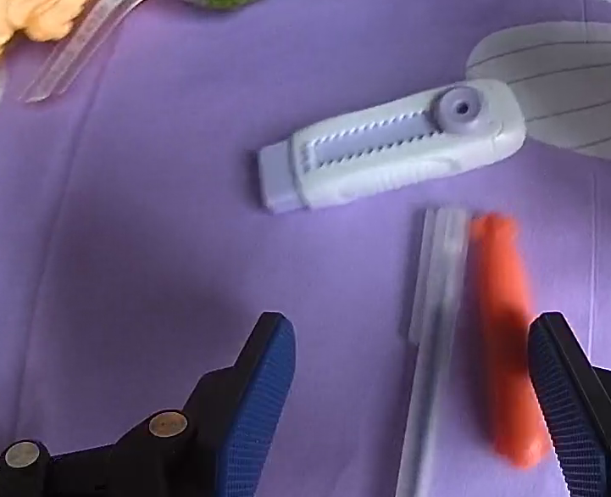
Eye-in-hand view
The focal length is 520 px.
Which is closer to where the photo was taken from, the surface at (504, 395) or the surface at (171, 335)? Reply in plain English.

Between the surface at (504, 395) and the surface at (171, 335), the one closer to the camera is the surface at (504, 395).

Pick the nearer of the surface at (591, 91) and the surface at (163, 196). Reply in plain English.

From the camera's viewpoint, the closer of the surface at (591, 91) and the surface at (163, 196) is the surface at (591, 91).

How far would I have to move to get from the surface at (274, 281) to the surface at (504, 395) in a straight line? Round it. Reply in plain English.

The distance from the surface at (274, 281) to the surface at (504, 395) is 3 inches.

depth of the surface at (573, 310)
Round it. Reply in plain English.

The surface at (573, 310) lies at roughly 5 inches from the camera.

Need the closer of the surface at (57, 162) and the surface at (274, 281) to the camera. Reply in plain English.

Looking at the surface at (57, 162) and the surface at (274, 281), the camera sits closer to the surface at (274, 281).

